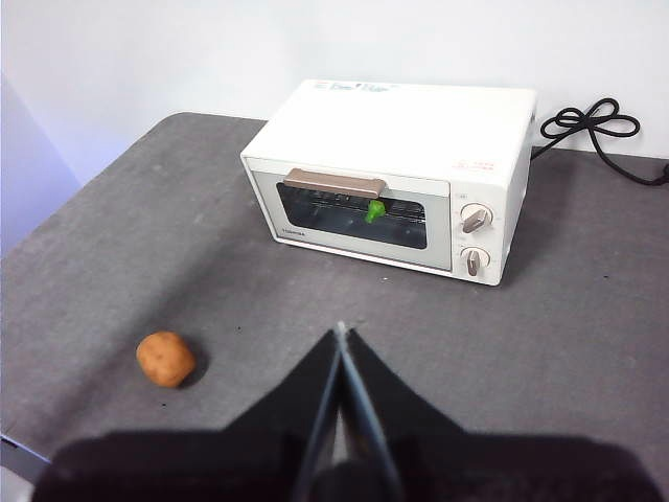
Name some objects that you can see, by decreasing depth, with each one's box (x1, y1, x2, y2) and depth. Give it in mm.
1. black power cord: [531, 97, 669, 186], 796 mm
2. green object: [365, 200, 386, 224], 637 mm
3. orange round object: [136, 332, 195, 388], 623 mm
4. white toaster oven: [241, 79, 535, 284], 555 mm

